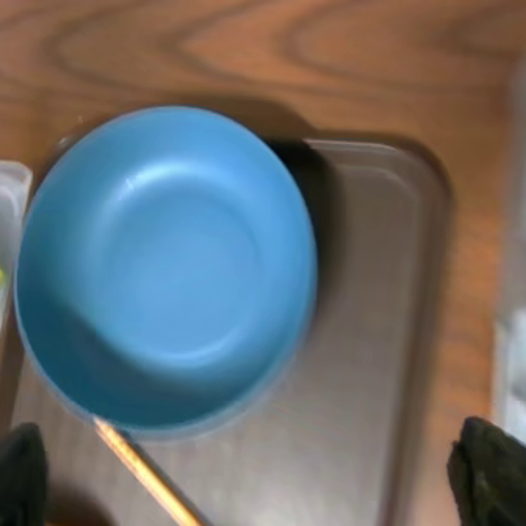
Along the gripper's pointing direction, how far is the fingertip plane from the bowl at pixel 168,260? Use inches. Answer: 10.3 in
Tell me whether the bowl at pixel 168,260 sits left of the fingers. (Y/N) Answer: Y
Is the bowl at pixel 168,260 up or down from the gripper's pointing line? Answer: down
